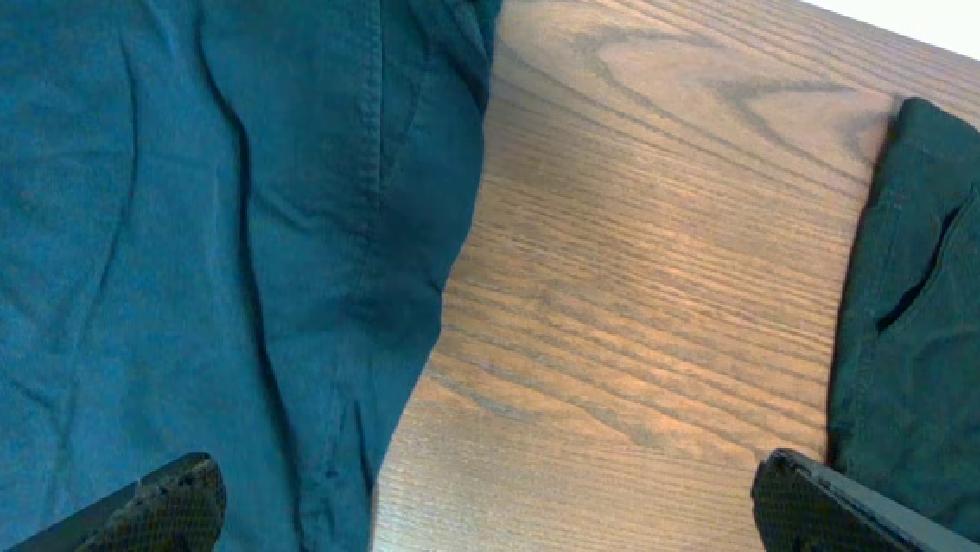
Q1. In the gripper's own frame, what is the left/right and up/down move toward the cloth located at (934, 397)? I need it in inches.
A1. right 11.6 / down 6.2

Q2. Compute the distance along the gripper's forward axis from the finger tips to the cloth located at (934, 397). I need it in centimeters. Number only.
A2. 22.8

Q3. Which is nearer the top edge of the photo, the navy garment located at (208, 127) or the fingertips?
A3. the navy garment located at (208, 127)

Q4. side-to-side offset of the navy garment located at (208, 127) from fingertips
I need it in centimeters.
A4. left 12.7

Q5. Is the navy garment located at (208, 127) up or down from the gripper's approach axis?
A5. up

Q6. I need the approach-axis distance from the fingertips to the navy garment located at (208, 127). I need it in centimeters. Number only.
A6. 18.5

